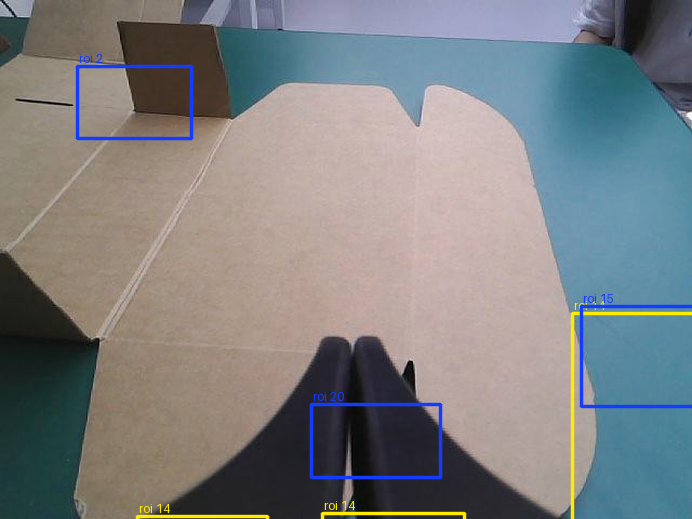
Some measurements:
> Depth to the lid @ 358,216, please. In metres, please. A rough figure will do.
0.42
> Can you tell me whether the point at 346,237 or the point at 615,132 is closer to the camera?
point at 346,237
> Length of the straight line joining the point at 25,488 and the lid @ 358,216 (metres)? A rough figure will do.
0.26
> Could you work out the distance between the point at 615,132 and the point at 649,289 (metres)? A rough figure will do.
0.22
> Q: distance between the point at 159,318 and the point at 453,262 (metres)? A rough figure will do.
0.20
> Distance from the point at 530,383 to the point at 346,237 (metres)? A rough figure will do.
0.16
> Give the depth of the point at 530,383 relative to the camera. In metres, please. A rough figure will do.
0.30
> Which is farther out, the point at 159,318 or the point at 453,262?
point at 453,262
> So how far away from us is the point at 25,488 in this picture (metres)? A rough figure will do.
0.25
